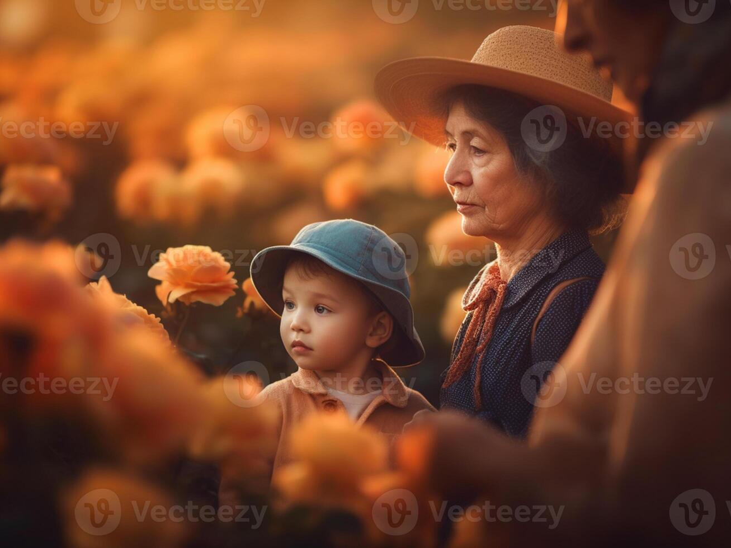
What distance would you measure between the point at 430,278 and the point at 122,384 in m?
2.51

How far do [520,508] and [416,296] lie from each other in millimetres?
2328

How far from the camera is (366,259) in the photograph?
2.22 m

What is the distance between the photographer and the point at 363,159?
3.74m

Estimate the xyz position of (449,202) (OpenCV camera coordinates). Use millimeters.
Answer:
(350, -298, 3640)

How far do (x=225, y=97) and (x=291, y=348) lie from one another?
6.00 ft

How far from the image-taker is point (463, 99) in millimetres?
2212

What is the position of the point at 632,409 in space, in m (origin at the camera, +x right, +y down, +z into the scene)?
(0.28, 0.14, 0.92)

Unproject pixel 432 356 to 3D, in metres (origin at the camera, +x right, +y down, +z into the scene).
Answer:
(0.23, 0.29, 3.10)

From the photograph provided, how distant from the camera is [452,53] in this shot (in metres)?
4.41

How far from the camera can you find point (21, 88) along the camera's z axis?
337cm

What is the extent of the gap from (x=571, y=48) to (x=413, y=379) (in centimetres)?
161

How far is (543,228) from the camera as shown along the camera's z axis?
2145 millimetres

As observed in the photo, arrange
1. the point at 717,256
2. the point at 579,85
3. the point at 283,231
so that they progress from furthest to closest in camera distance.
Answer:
1. the point at 283,231
2. the point at 579,85
3. the point at 717,256

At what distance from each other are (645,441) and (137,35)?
13.1 feet

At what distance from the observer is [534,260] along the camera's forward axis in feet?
6.83

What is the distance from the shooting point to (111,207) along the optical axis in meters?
3.25

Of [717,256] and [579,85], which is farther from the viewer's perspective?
[579,85]

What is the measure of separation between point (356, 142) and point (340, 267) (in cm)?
162

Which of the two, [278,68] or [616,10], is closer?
[616,10]

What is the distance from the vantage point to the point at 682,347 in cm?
91

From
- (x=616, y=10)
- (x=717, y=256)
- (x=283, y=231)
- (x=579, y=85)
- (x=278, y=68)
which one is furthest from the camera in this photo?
(x=278, y=68)

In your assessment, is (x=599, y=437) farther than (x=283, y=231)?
No
